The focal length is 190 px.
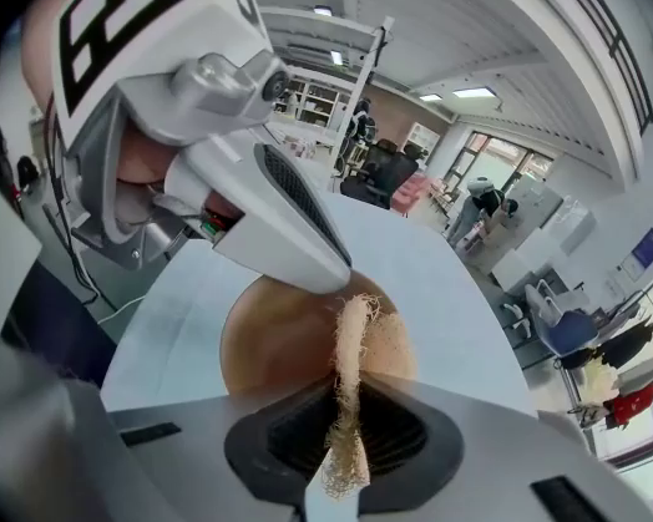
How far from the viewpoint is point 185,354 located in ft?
0.56

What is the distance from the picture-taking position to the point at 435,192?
15.944 feet

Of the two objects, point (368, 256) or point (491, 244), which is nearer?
point (368, 256)

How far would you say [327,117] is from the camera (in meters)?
4.39

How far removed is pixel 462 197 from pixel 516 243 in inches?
79.09

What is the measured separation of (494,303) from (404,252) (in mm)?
2303

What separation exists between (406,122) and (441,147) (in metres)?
1.35

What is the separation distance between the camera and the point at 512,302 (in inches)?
72.55

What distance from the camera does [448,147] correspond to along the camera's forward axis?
4.51 metres

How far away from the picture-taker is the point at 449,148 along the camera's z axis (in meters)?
4.47

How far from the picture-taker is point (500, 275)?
83.99 inches

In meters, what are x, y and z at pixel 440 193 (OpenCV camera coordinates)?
(3.177, -1.984, 4.638)

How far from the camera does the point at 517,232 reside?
6.583 ft

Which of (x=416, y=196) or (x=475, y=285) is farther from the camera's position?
(x=416, y=196)

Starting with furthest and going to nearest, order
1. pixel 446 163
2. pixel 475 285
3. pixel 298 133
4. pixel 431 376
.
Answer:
1. pixel 446 163
2. pixel 298 133
3. pixel 475 285
4. pixel 431 376

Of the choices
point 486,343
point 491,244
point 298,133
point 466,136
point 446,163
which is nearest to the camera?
point 486,343

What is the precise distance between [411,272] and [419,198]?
9.801ft

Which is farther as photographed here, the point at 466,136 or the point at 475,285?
the point at 466,136

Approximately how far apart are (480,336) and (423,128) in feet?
20.67

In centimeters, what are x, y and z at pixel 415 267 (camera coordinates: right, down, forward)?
(20.3, 1.2, 39.8)

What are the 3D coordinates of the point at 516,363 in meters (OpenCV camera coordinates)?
(0.411, 0.218, 0.251)

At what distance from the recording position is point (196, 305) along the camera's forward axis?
8.49 inches

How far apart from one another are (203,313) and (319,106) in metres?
5.84
